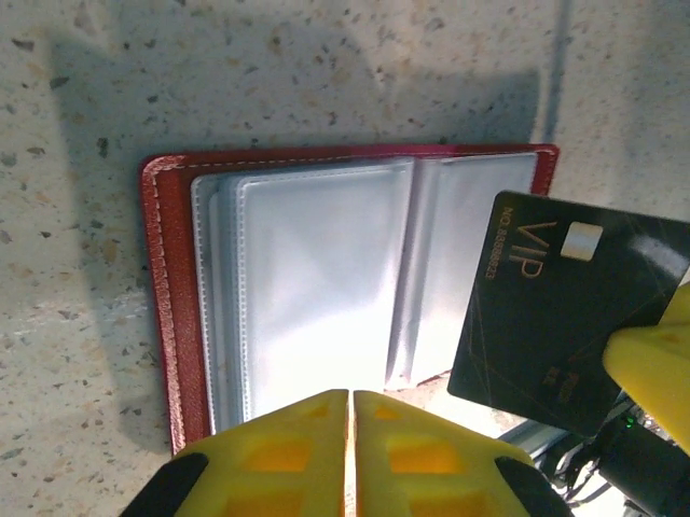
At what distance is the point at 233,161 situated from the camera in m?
0.10

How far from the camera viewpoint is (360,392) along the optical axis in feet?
0.28

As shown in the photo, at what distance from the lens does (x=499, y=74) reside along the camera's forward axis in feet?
0.49

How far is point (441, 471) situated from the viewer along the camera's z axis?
7.1 centimetres

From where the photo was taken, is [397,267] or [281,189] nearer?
[281,189]

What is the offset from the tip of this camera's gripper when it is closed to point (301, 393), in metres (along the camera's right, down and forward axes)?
(-0.016, 0.010, 0.045)

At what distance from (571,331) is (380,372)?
0.07 metres

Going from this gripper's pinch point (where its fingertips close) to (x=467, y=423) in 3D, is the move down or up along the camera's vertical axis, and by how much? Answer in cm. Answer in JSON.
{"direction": "down", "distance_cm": 6.2}

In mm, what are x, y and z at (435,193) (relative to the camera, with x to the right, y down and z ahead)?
(30, -22, 142)

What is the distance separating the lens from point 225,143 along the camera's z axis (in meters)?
0.11

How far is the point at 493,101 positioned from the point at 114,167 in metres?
0.13

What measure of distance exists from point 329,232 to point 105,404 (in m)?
0.08

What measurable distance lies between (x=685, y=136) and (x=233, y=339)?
29.3cm

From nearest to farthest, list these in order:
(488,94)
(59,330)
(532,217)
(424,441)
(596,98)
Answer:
(424,441) < (59,330) < (532,217) < (488,94) < (596,98)

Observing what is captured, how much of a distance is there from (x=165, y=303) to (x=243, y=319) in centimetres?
2.0

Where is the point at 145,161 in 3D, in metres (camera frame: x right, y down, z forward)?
(-0.046, -0.022, 0.097)

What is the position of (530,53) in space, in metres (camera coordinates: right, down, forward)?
(0.068, -0.075, 0.153)

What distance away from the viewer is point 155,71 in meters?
0.09

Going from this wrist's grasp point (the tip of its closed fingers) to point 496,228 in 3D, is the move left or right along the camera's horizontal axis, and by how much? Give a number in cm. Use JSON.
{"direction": "right", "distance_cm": 4.6}

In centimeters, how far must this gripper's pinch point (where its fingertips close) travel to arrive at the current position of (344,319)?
4.5

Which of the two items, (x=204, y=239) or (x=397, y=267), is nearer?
(x=204, y=239)

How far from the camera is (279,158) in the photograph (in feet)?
0.37

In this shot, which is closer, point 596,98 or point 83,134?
point 83,134

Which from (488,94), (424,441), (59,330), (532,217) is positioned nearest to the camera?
(424,441)

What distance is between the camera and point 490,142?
6.29 inches

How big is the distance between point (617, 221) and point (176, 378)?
132 millimetres

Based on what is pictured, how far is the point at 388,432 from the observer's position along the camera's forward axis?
70mm
